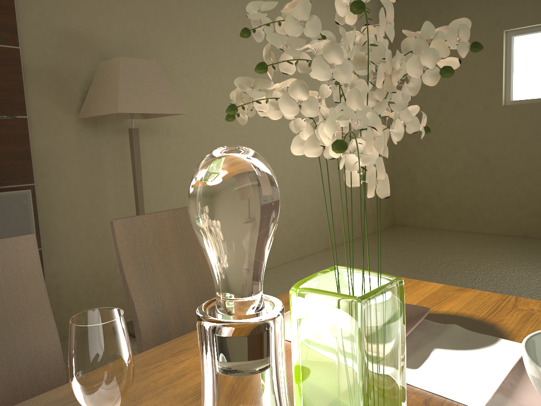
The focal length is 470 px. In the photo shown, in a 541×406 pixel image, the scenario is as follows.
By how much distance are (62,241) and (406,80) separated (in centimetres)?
482

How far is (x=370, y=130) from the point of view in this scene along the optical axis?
18.2 inches

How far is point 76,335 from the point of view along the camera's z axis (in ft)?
1.77

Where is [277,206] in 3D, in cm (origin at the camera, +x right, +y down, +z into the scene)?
(0, 0, 25)

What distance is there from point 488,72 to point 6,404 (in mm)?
5794

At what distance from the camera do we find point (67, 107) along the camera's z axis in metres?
3.04

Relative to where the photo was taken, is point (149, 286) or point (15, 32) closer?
point (149, 286)

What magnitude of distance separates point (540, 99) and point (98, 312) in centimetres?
584

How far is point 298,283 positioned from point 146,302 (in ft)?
3.04

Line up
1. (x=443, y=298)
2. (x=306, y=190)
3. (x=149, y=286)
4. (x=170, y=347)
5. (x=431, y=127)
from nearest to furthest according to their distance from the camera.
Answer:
1. (x=170, y=347)
2. (x=443, y=298)
3. (x=149, y=286)
4. (x=306, y=190)
5. (x=431, y=127)

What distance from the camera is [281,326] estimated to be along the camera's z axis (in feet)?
0.86

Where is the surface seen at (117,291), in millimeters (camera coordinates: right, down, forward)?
(-1102, 634, 3376)

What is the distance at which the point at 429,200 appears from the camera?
20.3ft

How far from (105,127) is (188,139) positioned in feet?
2.37

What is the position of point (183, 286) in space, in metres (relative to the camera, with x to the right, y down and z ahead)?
(-0.29, 0.27, 1.54)

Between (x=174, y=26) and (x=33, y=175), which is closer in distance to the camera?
(x=33, y=175)

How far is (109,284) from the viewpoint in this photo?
3.33 meters

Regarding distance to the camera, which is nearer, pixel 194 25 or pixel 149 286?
pixel 149 286

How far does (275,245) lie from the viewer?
4.65m

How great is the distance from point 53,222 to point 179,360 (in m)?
2.39

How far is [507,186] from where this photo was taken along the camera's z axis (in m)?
5.52

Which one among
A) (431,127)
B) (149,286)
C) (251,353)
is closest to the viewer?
(251,353)

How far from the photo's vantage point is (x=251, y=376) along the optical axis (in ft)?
0.82
